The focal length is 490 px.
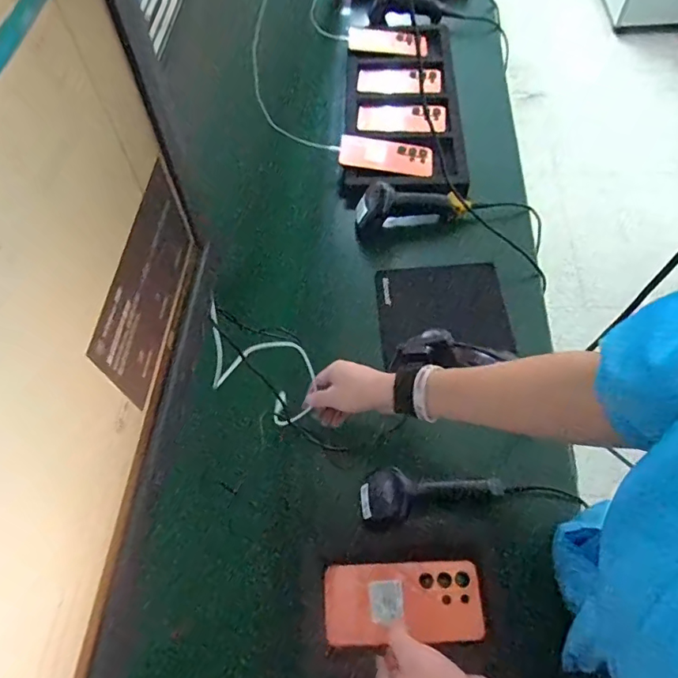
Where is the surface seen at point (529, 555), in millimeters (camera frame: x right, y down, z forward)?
(217, 246, 558)

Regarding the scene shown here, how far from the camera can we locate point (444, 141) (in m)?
0.901

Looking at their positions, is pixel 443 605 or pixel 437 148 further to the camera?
pixel 437 148

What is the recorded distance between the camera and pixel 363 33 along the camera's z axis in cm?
104.2

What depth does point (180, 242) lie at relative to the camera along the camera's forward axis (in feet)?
0.812

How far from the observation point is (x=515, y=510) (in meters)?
0.586

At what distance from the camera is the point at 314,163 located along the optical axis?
878 mm

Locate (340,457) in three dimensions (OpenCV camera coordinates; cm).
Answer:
(0.3, 16.0, 66.1)

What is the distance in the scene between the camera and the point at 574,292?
1535 millimetres

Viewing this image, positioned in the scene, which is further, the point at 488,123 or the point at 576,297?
the point at 576,297

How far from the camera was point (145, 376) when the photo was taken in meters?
0.215

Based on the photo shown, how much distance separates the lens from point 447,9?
1.058 metres

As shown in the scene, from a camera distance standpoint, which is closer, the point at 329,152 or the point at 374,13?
the point at 329,152

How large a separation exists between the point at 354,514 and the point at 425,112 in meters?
0.739

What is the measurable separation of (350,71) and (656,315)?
867 mm

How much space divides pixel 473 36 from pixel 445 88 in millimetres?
192

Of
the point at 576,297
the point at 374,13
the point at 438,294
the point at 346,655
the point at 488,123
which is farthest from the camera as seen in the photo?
the point at 576,297

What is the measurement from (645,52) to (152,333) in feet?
7.826

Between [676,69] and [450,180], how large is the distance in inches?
67.46

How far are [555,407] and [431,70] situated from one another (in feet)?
2.656

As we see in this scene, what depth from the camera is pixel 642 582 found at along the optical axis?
12.35 inches

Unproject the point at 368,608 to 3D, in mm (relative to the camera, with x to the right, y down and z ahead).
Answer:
(32, 290, 530)

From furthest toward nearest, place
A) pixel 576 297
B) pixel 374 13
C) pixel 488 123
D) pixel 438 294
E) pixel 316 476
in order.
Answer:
1. pixel 576 297
2. pixel 374 13
3. pixel 488 123
4. pixel 438 294
5. pixel 316 476
